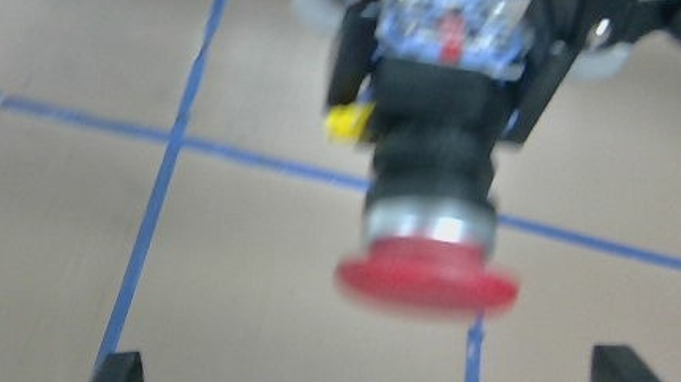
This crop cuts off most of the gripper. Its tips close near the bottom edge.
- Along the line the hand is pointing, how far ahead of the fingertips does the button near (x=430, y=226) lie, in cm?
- about 2.8 cm
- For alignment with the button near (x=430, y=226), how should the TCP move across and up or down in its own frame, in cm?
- 2.0 cm to the right, then 2.3 cm up
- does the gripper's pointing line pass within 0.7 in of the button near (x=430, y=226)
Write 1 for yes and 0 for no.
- 0
